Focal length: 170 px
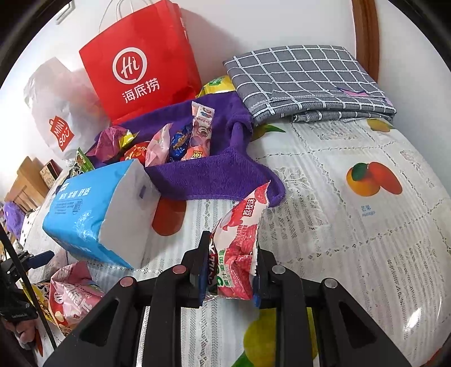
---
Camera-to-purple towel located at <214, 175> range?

about 153 mm

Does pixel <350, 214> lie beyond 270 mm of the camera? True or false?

false

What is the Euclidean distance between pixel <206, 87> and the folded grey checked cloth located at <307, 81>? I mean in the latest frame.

about 201 mm

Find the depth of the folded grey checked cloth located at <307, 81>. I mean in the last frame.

about 257 mm

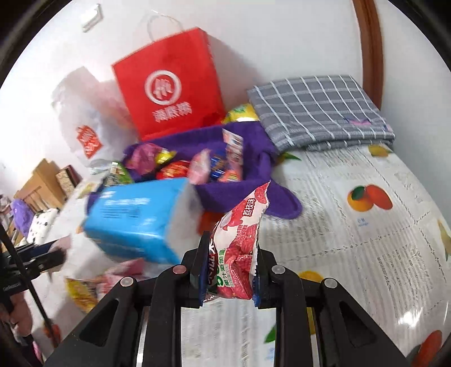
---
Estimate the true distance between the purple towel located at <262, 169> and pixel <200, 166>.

about 91 mm

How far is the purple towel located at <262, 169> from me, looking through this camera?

about 220 mm

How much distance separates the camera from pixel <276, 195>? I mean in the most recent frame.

about 197 mm

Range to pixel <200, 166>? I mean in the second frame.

about 251 mm

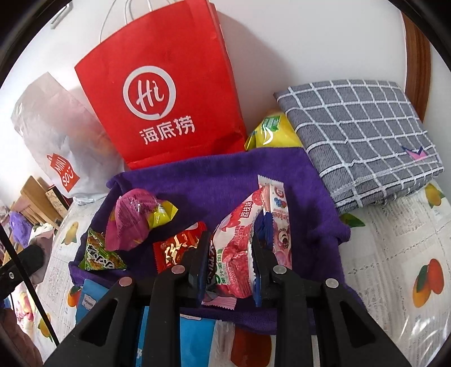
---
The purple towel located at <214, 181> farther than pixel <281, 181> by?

about 38 mm

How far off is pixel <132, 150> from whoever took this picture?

about 269 mm

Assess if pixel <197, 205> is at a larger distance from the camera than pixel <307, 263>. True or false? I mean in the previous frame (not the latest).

true

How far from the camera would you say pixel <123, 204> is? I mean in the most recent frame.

about 180 mm

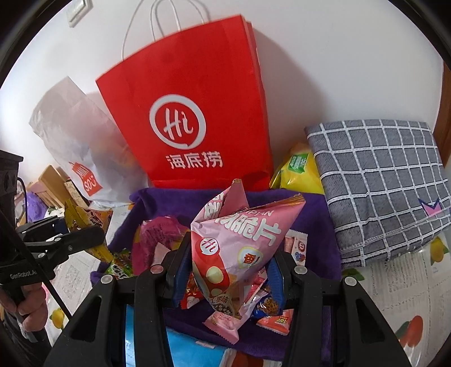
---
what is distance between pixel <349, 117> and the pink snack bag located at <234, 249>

about 322 mm

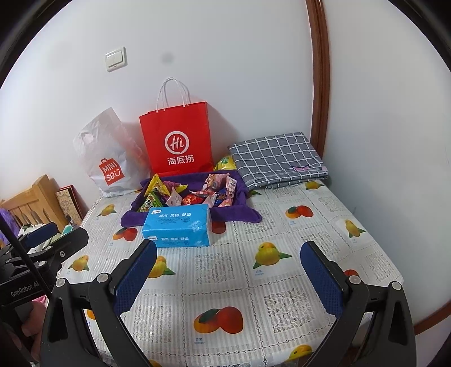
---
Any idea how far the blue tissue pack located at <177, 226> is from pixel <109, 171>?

about 402 mm

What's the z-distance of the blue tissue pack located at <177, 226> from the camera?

about 358 mm

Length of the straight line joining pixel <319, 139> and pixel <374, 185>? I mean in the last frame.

about 338 mm

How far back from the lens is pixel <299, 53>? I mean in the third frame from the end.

about 221 mm

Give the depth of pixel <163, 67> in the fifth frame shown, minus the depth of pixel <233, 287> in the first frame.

405 mm

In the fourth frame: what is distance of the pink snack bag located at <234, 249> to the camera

about 83 mm

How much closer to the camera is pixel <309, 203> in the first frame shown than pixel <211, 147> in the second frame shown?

218 mm

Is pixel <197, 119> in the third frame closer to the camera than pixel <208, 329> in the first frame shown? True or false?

false

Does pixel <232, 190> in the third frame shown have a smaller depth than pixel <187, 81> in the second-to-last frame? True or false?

false

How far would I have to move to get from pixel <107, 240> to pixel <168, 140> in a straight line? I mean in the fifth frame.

about 374 mm

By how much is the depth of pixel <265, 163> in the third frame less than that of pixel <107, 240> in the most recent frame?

157 mm

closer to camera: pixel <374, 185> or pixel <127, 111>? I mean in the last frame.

pixel <374, 185>

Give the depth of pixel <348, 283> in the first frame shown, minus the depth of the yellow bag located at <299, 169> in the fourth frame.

-163 mm

